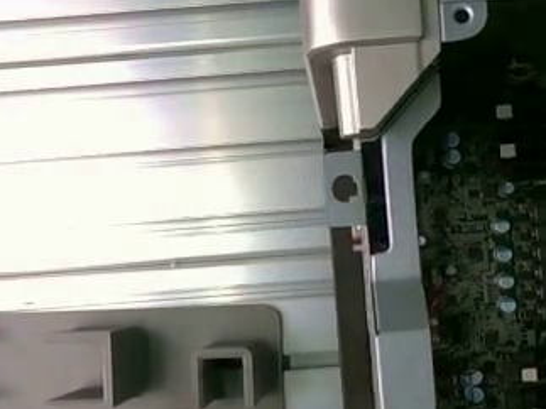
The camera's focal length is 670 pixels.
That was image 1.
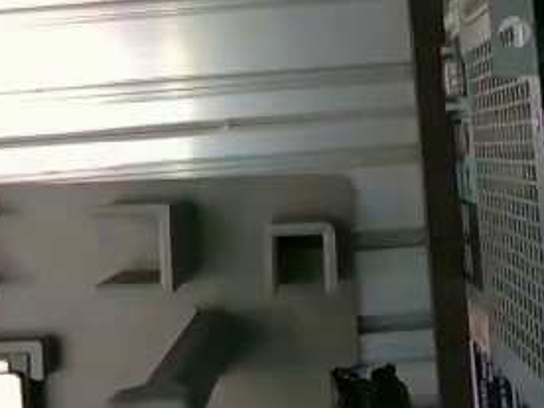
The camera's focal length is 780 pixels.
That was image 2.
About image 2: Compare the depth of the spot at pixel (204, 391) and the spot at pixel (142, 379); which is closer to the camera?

The spot at pixel (204, 391)

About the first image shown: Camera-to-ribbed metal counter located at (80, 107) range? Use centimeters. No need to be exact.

40cm

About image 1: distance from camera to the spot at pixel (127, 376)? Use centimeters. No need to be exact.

35cm

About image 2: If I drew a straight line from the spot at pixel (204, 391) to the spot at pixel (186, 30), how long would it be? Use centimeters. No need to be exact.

17cm

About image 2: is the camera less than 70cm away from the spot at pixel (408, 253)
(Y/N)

Y

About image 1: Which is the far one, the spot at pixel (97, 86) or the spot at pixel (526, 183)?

The spot at pixel (97, 86)

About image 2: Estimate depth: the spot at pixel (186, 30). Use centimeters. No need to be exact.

37cm

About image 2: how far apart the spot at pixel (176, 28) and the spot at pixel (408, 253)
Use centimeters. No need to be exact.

15cm

